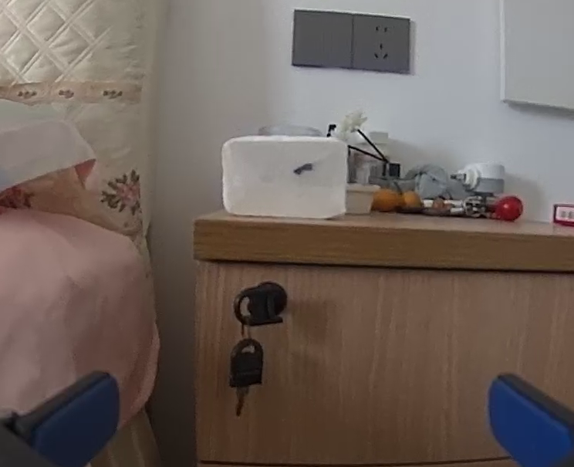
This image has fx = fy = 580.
What's the camera's distance to the spot at 471,437? A rough figure will do.
15 inches.
What's the camera's distance to the spot at 260,225? A rough figure will do.
14 inches.
What's the camera's distance to the spot at 258,258? A rough figure will do.
14 inches.
What's the camera's distance to the spot at 543,109? A rough figure will do.
32 inches.
What's the camera's distance to the spot at 568,89? A rough figure will do.
31 inches.
What's the camera's distance to the spot at 93,366? A rough figure will do.
17 inches.
need distance the spot at 260,225 to the spot at 543,109
A rough figure will do.
25 inches.
what depth is the spot at 102,82 at
A rough figure will do.
26 inches.
